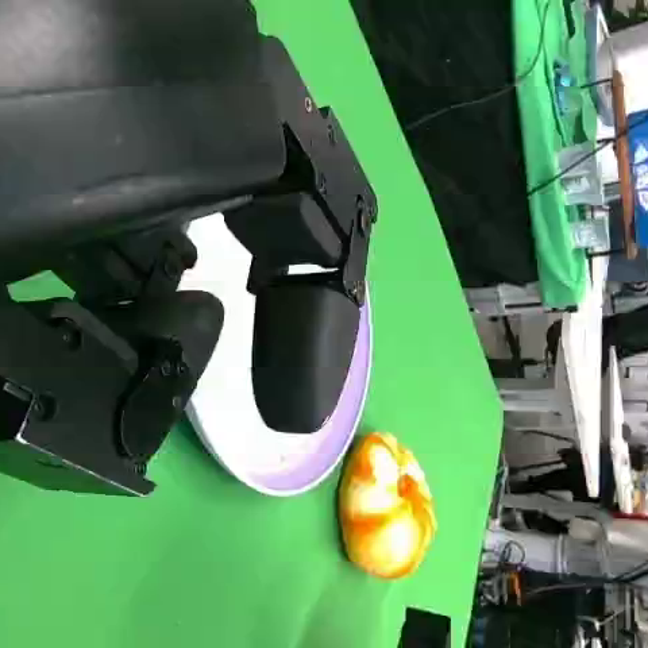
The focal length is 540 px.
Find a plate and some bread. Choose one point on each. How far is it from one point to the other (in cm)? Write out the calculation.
Plate: pixel (316, 446), depth ≈ 35.5 cm
Bread: pixel (386, 505), depth ≈ 38.1 cm
Offset in the image plane ≈ 7.1 cm
Depth offset = 38.1 − 35.5 = 2.6 cm
Total distance = √(offset in the image plane² + depth offset²) = √(7.1² + 2.6²) = 7.6 cm
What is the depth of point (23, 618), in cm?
19.5
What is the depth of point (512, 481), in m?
3.417
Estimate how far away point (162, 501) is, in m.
0.254
